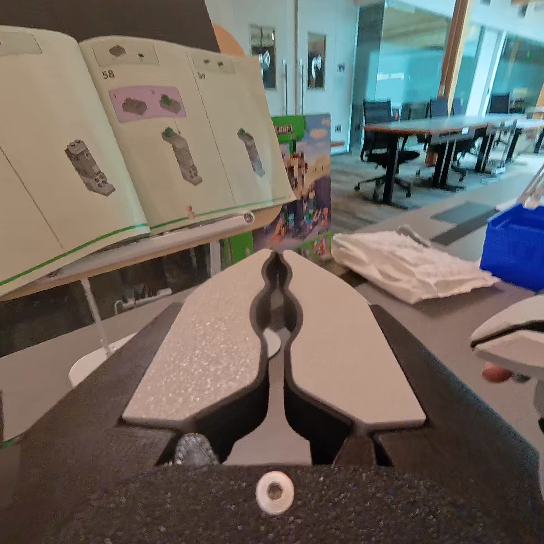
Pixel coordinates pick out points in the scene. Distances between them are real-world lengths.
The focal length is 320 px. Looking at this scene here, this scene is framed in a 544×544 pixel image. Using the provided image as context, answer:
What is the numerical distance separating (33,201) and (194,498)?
0.261 metres

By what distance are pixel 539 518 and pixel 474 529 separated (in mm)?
14

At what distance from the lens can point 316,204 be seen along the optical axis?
0.570m

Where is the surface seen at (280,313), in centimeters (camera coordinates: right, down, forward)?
(1.4, 6.4, 48.1)

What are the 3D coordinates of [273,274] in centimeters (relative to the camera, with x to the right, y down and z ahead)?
(0.1, 0.1, 12.0)

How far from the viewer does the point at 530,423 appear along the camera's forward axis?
0.984 ft

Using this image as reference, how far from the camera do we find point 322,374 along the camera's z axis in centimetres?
7.3

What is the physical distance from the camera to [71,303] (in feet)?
6.083

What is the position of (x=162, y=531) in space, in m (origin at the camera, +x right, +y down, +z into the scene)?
(-0.015, 0.037, 0.045)

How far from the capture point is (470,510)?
46mm

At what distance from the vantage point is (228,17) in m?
4.278

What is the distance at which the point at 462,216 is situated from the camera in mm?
898

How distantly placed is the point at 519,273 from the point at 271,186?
0.453 m

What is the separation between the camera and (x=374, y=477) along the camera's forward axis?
0.050 m

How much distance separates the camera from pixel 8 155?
0.232 m
